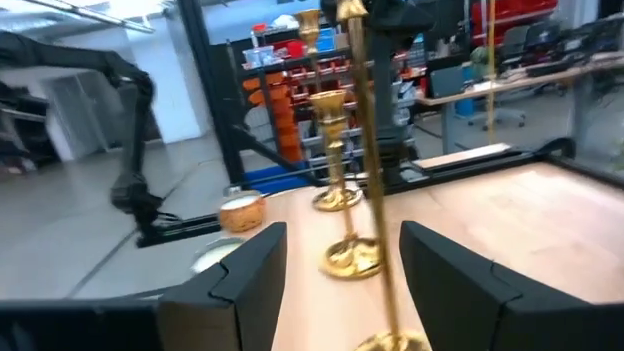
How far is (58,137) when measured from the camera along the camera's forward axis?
17.074ft

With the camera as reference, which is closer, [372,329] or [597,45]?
[372,329]

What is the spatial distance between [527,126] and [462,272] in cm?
441.4

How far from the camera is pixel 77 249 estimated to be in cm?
281.2

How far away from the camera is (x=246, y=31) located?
4891mm

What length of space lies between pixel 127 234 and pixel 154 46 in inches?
130.84

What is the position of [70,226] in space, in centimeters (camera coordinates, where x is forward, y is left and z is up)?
(339.4, 256.4, -54.2)

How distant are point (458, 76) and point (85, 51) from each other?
222.2 cm

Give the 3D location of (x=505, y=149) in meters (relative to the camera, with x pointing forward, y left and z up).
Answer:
(0.850, -0.510, 0.068)

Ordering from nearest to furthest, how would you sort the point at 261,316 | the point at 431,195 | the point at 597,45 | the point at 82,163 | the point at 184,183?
the point at 261,316, the point at 431,195, the point at 597,45, the point at 184,183, the point at 82,163

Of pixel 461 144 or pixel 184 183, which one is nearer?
pixel 461 144

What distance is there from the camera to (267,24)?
435.6 centimetres

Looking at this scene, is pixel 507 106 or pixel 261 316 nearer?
pixel 261 316

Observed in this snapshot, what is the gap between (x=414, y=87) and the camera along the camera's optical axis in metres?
2.36

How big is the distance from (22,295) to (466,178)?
2.91 m

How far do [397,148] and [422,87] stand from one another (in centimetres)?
187.5

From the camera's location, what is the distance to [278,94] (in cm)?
273.4

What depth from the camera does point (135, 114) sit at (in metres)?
0.70

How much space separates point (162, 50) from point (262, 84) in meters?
3.18

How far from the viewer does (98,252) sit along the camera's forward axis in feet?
8.74

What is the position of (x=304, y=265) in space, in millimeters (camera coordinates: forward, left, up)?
(325, 8, -91)

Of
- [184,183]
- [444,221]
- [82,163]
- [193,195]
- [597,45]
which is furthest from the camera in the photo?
[82,163]

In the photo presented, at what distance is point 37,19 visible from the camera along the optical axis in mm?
4230
